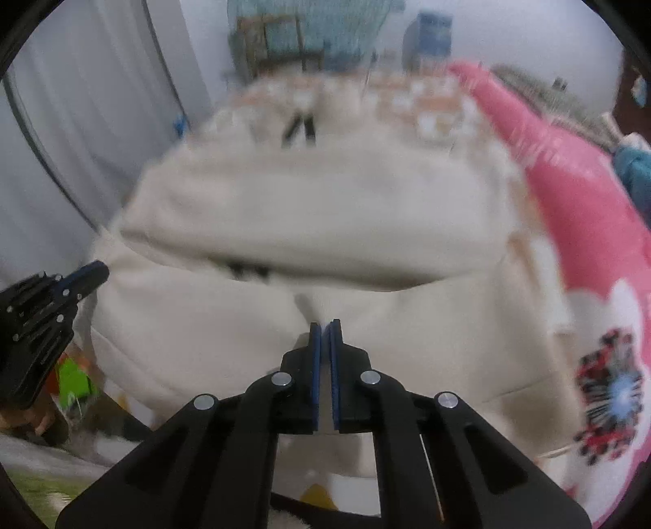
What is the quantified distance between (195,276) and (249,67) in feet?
7.111

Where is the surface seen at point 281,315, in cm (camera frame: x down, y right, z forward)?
(2.8, -2.5, 14.7)

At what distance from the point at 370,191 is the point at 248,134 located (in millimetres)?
227

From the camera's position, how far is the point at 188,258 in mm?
216

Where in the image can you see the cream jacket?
(326, 212)

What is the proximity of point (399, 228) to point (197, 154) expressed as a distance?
30.1 cm

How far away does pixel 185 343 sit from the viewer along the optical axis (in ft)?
0.463

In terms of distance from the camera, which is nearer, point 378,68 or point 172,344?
point 172,344

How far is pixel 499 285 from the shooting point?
144 mm

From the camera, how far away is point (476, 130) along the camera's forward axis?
12.02 inches

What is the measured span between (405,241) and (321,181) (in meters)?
0.111

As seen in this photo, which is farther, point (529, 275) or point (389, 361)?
point (529, 275)

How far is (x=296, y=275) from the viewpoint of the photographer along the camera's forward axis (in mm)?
197

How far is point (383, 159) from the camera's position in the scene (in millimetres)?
239

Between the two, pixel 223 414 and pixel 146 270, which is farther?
pixel 146 270

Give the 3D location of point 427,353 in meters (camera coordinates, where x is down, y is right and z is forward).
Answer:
(0.048, 0.059, 0.127)

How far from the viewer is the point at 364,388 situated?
75mm

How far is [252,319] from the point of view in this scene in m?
0.147
